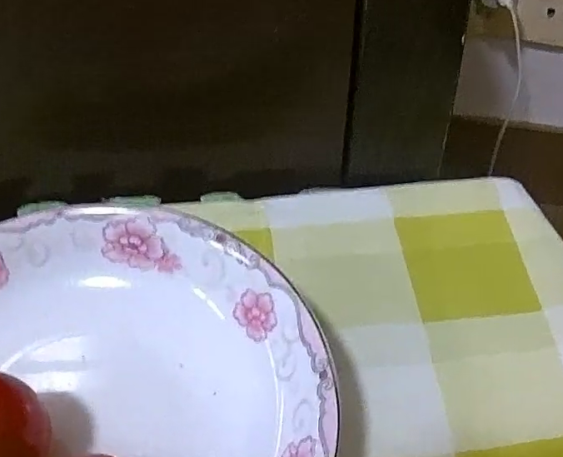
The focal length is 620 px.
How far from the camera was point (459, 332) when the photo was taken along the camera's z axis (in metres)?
0.245

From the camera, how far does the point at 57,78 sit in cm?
25.8

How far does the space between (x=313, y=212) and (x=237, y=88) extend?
0.066 metres

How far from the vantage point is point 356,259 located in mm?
270

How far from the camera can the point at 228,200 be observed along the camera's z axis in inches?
11.74

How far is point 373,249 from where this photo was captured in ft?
0.899

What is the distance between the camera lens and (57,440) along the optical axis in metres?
0.200

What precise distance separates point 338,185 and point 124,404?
15.3 cm

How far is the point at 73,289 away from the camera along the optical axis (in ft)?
0.795

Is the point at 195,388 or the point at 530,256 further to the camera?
the point at 530,256

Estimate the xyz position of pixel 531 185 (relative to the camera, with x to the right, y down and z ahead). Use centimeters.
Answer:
(34.3, -6.9, 80.3)

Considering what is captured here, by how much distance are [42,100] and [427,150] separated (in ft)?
0.590

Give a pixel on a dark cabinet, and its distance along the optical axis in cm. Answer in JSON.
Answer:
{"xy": [71, 32], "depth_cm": 24.6}

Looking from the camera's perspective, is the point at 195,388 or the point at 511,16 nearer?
the point at 195,388

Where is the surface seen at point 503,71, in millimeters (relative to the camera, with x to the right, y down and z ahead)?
(272, -195, 705)

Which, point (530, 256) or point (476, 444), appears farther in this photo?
point (530, 256)

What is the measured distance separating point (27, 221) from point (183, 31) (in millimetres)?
103

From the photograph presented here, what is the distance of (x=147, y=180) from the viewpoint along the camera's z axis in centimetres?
29.7

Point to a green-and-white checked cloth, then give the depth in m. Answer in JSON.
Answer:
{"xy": [487, 355], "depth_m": 0.237}
